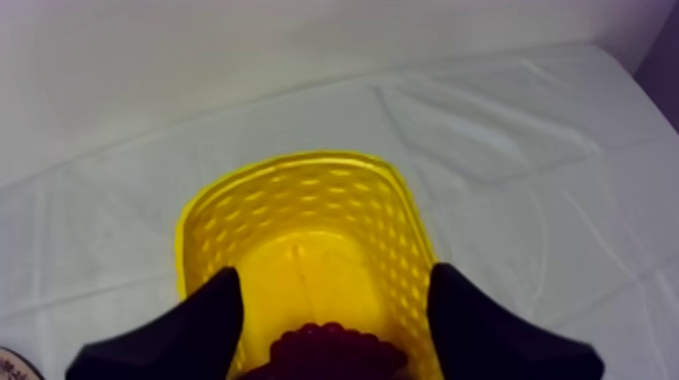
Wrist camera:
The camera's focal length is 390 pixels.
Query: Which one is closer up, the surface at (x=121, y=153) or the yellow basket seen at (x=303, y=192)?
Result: The yellow basket seen at (x=303, y=192) is nearer.
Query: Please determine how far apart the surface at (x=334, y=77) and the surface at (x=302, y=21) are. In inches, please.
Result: I get 3.7 in.
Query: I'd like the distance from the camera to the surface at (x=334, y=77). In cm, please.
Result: The depth is 49.6 cm.
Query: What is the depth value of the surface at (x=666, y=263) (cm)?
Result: Approximately 37.5 cm.
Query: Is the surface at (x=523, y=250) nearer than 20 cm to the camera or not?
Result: No.
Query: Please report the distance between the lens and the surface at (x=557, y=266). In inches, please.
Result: Its depth is about 14.7 in.
